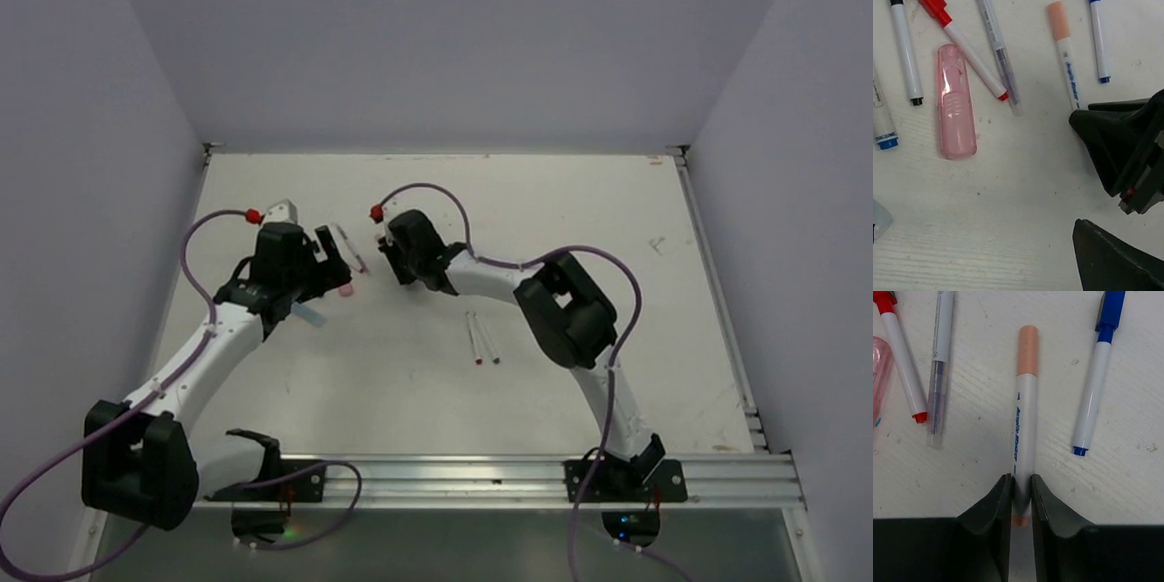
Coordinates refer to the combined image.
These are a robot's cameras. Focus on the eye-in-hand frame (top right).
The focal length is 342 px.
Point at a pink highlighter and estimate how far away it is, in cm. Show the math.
Pixel: (956, 103)
Opposite edges: (949, 43), (959, 158)
Apparent size = √((959 - 949)² + (158 - 43)²) = 115 px
Real size ≈ 8.5 cm
Distance = focal length × real size / apparent size = 342 × 8.5 / 115 = 25.3 cm
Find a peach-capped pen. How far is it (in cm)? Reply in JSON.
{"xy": [1065, 56], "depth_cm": 29.6}
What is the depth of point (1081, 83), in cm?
30.4
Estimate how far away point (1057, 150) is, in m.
0.299
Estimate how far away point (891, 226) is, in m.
0.252
